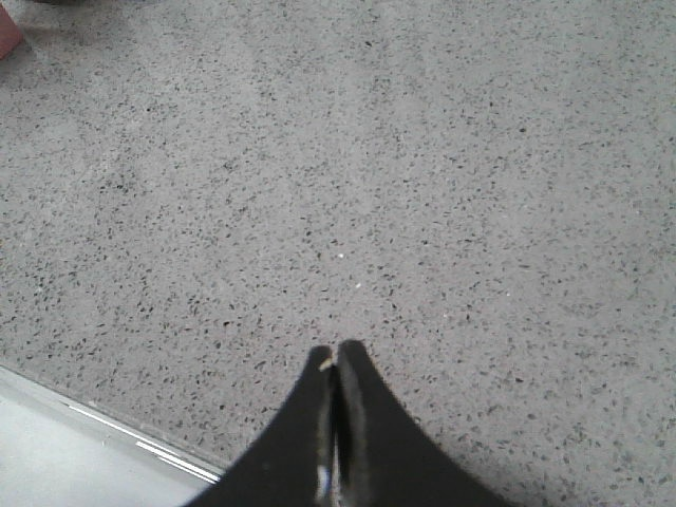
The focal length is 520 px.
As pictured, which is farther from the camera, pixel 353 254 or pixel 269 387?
pixel 353 254

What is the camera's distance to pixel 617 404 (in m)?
0.204

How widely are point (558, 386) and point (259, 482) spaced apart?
0.178m

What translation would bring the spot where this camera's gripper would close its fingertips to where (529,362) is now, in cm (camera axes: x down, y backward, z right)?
(1.8, -10.1, 7.8)

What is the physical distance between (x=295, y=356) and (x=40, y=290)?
14.2 centimetres

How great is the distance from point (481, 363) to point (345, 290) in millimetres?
69

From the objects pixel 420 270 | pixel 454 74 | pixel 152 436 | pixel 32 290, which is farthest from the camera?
pixel 454 74

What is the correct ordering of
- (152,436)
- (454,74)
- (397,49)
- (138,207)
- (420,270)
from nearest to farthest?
(152,436), (420,270), (138,207), (454,74), (397,49)

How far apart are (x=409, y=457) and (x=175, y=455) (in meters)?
0.176

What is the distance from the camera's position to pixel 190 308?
254 millimetres

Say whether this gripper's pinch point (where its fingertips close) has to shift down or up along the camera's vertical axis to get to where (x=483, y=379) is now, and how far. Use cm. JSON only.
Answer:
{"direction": "down", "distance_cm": 2.5}

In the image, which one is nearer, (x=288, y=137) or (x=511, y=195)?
(x=511, y=195)

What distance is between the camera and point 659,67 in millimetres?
307

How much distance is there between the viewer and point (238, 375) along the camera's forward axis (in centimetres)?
23.1

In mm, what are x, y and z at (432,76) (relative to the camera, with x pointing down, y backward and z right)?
(-104, -328, 62)

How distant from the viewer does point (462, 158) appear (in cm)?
28.6

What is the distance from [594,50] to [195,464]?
12.57 inches

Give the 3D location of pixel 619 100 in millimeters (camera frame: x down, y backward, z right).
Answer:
(-79, -296, 161)

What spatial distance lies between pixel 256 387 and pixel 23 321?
0.128m

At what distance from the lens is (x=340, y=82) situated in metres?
0.336

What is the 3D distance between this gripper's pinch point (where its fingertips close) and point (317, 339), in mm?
120

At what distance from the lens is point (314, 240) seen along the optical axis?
0.877 ft

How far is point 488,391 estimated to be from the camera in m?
0.213

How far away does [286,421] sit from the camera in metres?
0.081

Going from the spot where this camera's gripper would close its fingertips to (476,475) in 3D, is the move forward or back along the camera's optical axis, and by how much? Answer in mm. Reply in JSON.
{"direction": "forward", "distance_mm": 79}

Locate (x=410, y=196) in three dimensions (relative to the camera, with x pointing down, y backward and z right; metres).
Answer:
(-0.024, -0.276, 0.040)

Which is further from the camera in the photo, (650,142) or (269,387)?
(650,142)
